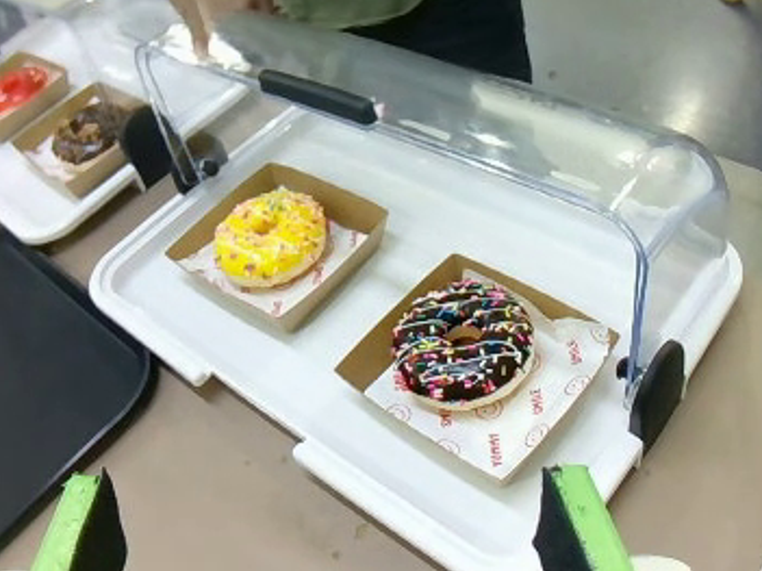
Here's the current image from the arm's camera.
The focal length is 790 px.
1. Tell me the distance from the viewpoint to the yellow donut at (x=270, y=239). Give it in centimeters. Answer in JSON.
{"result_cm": 60.5}
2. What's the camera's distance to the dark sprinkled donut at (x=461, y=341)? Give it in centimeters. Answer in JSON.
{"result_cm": 50.8}
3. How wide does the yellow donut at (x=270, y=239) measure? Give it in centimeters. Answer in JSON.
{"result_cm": 9.2}
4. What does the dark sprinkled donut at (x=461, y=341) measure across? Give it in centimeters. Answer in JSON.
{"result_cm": 9.2}
